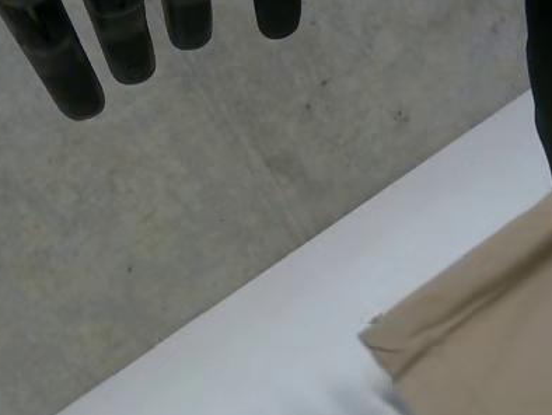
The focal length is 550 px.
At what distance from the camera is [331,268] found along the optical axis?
0.60 meters

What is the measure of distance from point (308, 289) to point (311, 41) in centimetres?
34.2

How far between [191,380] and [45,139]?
0.33 meters

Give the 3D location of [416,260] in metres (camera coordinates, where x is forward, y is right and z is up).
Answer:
(0.502, 0.130, -0.049)

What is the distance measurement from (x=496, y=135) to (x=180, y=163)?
41.2 cm

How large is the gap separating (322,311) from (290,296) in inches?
3.47

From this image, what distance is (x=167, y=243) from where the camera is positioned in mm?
698

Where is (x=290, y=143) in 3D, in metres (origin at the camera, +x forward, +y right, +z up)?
(0.735, 0.020, 0.084)

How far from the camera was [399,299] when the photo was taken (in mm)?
452

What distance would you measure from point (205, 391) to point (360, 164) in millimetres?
399

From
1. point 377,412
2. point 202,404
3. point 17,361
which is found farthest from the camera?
point 17,361

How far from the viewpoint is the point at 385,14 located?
30.00 inches

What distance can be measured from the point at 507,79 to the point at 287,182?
0.38m

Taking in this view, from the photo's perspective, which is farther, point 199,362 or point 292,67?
point 292,67

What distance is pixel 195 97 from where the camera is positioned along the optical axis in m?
0.70

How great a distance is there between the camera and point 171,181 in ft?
2.29

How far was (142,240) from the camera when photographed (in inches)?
27.18

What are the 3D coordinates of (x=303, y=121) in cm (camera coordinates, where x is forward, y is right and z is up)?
(73.9, 3.7, 11.4)

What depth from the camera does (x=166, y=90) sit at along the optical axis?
68.9cm

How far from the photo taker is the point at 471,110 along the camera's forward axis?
2.644ft

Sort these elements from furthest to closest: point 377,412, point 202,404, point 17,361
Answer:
point 17,361
point 202,404
point 377,412

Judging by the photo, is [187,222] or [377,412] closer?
[377,412]

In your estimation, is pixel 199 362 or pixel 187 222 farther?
pixel 187 222
